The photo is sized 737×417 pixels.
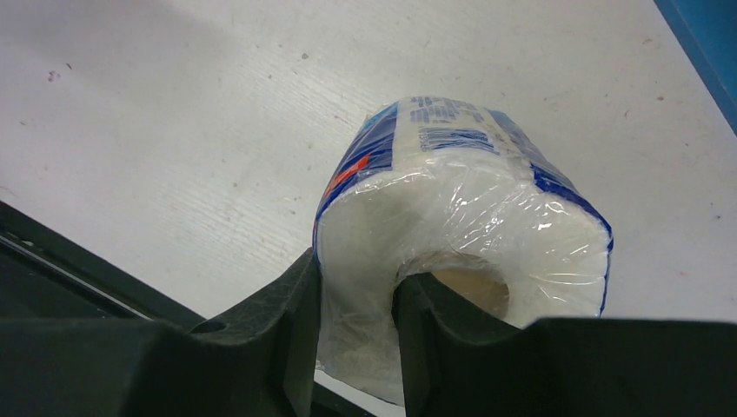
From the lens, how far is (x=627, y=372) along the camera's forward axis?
0.031m

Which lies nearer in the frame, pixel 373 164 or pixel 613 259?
pixel 373 164

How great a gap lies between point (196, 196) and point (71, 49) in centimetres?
15.1

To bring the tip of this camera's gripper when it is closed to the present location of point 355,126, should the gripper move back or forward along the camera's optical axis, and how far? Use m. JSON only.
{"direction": "forward", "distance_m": 0.147}

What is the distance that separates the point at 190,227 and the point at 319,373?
6.26 inches

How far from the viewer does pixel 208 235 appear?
11.91 inches

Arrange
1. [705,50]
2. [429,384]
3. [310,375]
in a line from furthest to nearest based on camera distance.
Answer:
[705,50] → [310,375] → [429,384]

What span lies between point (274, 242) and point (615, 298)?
0.920ft

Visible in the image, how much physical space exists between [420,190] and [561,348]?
0.085 meters

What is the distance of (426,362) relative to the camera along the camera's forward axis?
0.250 feet

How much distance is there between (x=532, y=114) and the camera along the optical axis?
29.5cm

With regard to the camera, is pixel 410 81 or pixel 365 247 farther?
pixel 410 81

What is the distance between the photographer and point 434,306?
8.6 centimetres

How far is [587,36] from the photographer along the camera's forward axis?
291mm

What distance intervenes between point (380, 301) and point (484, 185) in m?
0.052

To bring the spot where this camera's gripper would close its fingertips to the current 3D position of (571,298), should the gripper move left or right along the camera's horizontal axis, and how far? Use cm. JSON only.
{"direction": "right", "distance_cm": 7.5}

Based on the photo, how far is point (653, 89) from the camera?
294 millimetres

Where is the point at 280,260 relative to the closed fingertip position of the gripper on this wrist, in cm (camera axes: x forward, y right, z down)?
(15.4, -6.6, 2.4)

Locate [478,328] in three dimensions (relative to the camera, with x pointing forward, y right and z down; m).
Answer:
(0.072, 0.021, 0.023)

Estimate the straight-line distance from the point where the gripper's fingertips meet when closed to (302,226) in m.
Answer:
0.160

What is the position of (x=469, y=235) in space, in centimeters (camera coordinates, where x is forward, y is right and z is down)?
(12.0, 3.3, 0.9)

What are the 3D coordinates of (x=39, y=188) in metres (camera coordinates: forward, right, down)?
(0.301, -0.263, -0.015)

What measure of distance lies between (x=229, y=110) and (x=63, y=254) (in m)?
0.180

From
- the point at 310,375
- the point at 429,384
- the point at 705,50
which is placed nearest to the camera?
the point at 429,384

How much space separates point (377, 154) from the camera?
12.9 cm

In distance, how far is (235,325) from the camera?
7.3 centimetres
